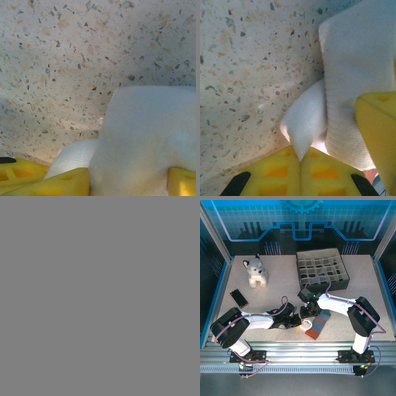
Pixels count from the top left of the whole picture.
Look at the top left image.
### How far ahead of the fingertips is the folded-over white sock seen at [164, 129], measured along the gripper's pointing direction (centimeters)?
0.8 centimeters

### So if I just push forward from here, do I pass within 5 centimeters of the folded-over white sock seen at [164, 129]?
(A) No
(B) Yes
(B) Yes

